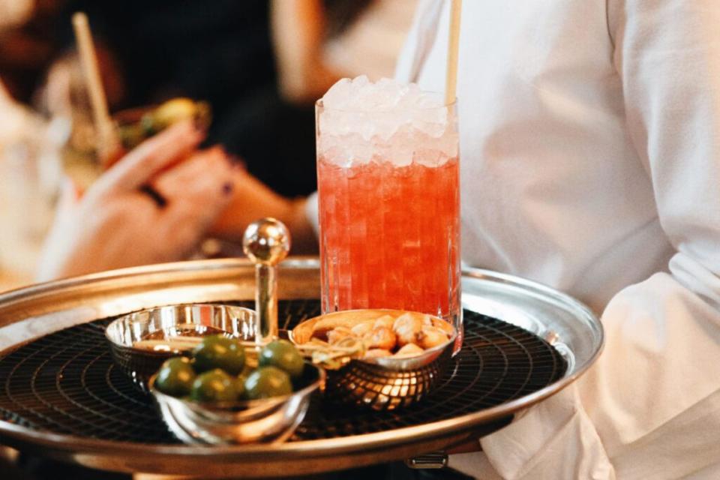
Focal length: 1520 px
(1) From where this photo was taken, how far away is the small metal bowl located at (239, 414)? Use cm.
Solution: 67.9 centimetres
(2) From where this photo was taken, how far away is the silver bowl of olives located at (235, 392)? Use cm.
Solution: 69.2 centimetres
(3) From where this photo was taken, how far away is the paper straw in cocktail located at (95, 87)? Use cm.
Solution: 120.0 centimetres
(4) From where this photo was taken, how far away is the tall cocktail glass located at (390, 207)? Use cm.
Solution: 84.1 centimetres
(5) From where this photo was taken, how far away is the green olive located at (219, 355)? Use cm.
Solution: 72.1 centimetres
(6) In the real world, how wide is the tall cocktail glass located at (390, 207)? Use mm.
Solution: 77 millimetres
